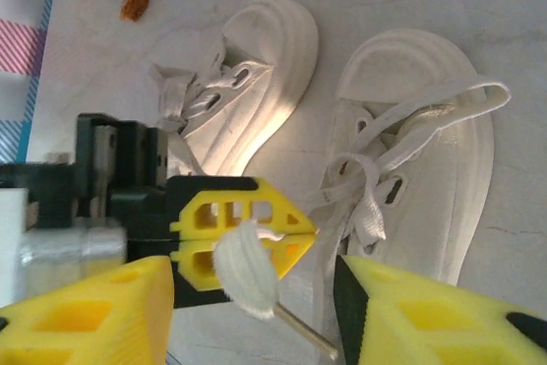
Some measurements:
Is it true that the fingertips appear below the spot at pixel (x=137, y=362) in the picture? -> No.
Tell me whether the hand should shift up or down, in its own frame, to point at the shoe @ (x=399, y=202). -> Down.
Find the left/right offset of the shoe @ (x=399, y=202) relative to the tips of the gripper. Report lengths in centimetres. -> Right 8.8 cm.
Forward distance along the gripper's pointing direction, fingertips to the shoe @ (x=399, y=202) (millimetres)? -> 119 mm.
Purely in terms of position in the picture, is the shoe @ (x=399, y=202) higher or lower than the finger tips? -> Higher.
